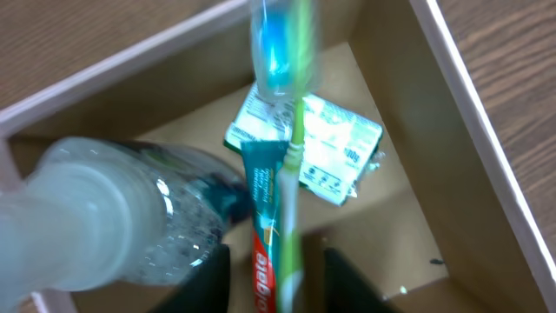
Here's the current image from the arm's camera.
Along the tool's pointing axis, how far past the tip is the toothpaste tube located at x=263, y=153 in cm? 8.8
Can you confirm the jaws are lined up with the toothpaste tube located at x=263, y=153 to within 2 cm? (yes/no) Yes.
